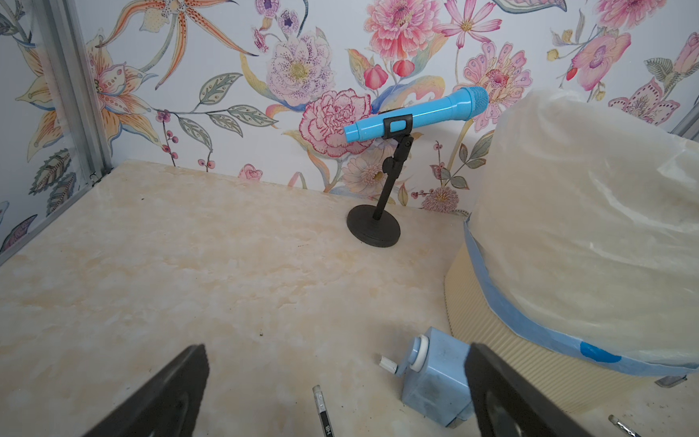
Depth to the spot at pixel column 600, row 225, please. 22.6 cm
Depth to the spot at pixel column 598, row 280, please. 24.3 cm
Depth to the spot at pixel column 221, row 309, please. 33.6 cm
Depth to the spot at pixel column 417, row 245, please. 55.5 cm
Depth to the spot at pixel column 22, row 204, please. 37.6 cm
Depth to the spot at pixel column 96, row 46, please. 40.4 cm
